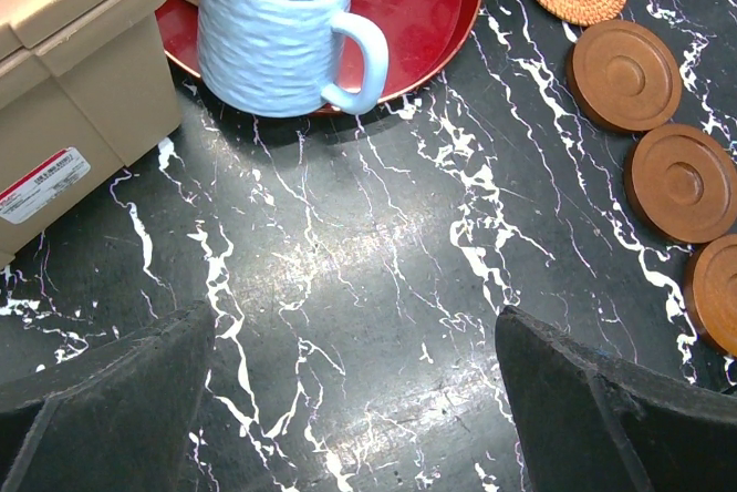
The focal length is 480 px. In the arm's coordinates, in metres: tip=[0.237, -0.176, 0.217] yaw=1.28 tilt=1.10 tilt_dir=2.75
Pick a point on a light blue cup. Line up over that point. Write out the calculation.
Light blue cup: pixel (276, 47)
Where the gripper would land: (303, 338)
Offset right in the image ≈ -0.027 m
Offset up in the image ≈ 0.168 m
Image right, in the arm's axes = (cos(yaw), sin(yaw)) = (cos(1.28), sin(1.28)) = (0.287, 0.958)
Image up, in the arm's axes = (-sin(yaw), cos(yaw)) = (-0.958, 0.287)
Move = offset right * image right + offset up * image up = -0.027 * (0.287, 0.958) + 0.168 * (-0.958, 0.287) = (-0.169, 0.022) m
New position = tip + move = (0.237, -0.176) + (-0.169, 0.022) = (0.068, -0.154) m
Distance to move = sqrt((-0.169)^2 + 0.022^2) = 0.170 m
Lined up before moving (within 0.02 m)? 0.170 >= 0.02, so no
